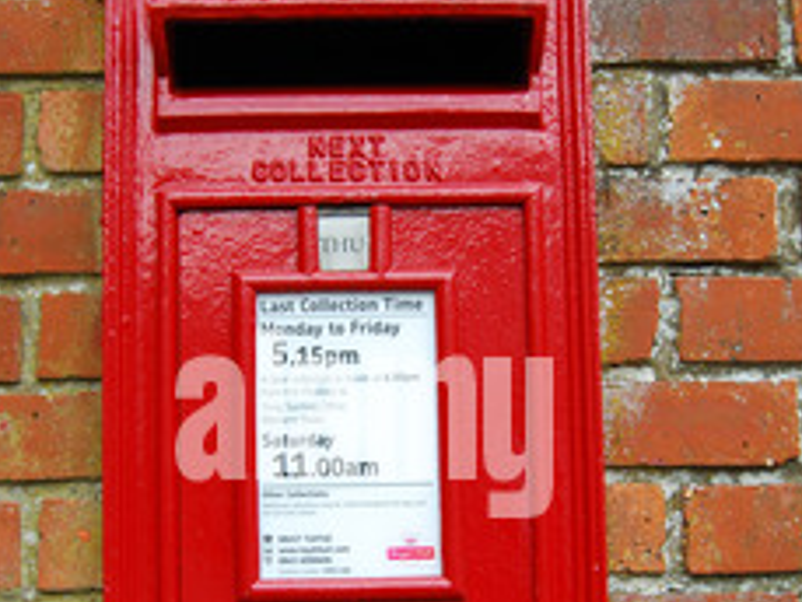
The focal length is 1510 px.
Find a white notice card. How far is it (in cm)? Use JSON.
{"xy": [348, 435], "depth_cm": 105.1}
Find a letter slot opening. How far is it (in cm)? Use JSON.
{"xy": [351, 54], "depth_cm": 103.8}
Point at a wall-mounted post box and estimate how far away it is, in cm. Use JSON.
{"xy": [348, 467], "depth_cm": 104.8}
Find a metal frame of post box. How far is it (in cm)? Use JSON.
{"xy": [159, 509], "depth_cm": 105.4}
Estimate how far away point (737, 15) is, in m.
1.146
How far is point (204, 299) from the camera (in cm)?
105.2
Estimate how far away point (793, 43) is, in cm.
114.7
